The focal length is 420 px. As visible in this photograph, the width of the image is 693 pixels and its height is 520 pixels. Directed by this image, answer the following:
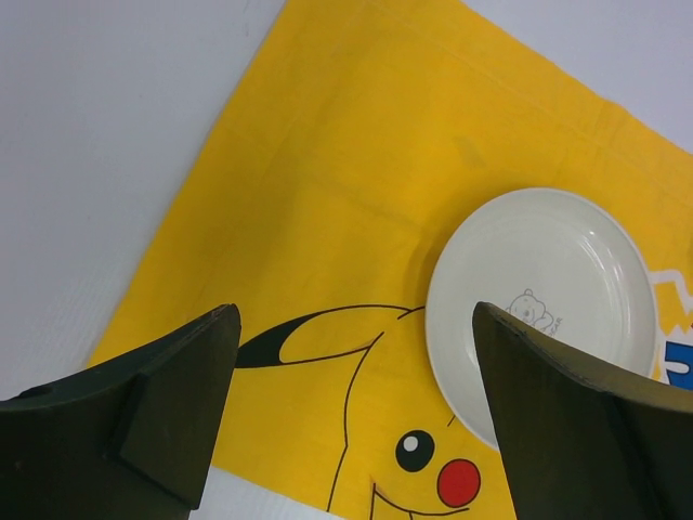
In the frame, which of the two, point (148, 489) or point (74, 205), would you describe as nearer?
point (148, 489)

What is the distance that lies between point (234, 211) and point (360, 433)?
0.175 metres

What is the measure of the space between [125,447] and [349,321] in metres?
0.222

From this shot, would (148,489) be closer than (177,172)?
Yes

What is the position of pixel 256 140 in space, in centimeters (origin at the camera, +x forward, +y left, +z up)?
(29.0, 6.6, 8.3)

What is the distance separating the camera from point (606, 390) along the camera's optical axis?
73 mm

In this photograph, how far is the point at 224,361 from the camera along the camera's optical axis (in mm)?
133

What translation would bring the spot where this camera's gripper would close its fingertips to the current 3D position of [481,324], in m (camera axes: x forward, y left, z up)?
(-0.010, -0.042, -0.002)

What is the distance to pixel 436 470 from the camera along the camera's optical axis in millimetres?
304

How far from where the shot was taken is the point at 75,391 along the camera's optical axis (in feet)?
0.242

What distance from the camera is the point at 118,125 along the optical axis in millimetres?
271

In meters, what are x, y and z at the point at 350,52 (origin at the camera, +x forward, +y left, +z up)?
(0.310, 0.001, 0.153)

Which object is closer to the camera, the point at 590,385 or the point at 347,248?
the point at 590,385

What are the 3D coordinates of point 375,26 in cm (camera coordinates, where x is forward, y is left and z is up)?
(31.6, -1.7, 17.6)

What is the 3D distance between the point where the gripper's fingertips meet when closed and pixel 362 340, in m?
0.152

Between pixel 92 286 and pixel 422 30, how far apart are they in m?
0.298

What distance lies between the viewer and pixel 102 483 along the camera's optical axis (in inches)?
2.82

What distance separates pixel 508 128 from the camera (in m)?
0.337

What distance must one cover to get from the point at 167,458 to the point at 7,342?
0.734 ft

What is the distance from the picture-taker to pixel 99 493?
72mm

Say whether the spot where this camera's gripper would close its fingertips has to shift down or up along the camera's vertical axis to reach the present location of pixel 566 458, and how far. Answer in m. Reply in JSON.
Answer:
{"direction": "down", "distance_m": 0.020}

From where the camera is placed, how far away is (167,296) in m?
0.269

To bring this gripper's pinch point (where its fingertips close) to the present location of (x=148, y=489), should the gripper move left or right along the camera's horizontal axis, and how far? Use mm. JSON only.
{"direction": "left", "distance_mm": 43}

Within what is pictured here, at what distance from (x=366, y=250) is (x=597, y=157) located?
0.723ft

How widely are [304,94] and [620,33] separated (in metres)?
0.296
